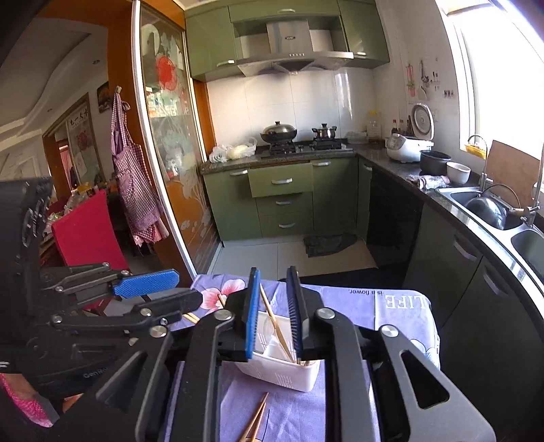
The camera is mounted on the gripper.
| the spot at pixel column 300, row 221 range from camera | 1.82 m. |
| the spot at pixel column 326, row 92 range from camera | 1.74 m. |
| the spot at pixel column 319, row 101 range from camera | 1.79 m. |
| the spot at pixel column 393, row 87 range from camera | 1.35 m. |
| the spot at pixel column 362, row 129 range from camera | 1.89 m. |
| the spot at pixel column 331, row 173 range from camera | 1.57 m. |
